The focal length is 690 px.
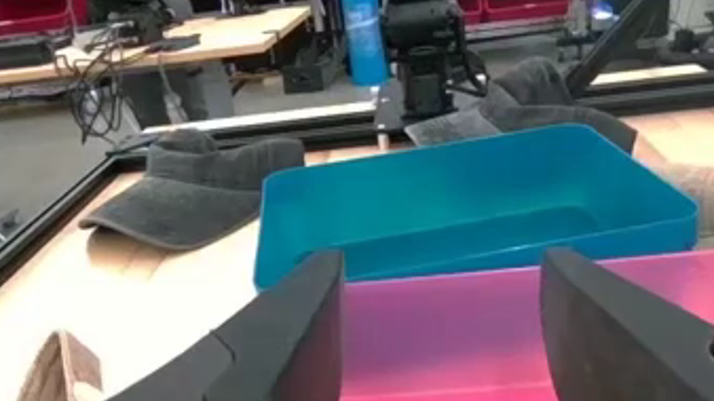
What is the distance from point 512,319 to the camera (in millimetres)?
362

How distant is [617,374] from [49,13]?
205.14 inches

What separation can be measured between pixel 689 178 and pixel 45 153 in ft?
13.502

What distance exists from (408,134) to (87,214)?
0.320 metres

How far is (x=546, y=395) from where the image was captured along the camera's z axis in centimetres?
36.4

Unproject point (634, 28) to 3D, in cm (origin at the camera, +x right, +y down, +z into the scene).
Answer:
(30.1, -18.6, 71.8)

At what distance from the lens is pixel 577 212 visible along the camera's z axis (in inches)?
20.04

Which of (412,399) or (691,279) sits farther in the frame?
(412,399)

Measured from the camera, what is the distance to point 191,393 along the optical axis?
65 mm

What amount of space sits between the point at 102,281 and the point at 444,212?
0.286m

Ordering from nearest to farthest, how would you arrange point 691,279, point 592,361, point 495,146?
point 592,361, point 691,279, point 495,146

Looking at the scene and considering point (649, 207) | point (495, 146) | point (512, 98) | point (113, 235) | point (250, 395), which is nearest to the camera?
point (250, 395)

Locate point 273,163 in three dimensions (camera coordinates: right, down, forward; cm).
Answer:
(-8.9, -4.1, 74.6)

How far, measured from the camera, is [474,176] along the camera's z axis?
51.2 cm

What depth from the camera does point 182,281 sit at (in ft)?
1.808

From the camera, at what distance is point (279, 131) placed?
2.827 ft

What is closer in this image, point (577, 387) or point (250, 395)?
point (250, 395)

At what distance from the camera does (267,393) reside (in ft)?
0.212

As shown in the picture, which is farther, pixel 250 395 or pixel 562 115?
pixel 562 115

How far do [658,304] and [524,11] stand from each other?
4.716 metres

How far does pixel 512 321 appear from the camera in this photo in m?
0.362

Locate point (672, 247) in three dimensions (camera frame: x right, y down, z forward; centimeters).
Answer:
(17.4, 2.6, 37.0)

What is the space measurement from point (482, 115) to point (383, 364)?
1.304ft
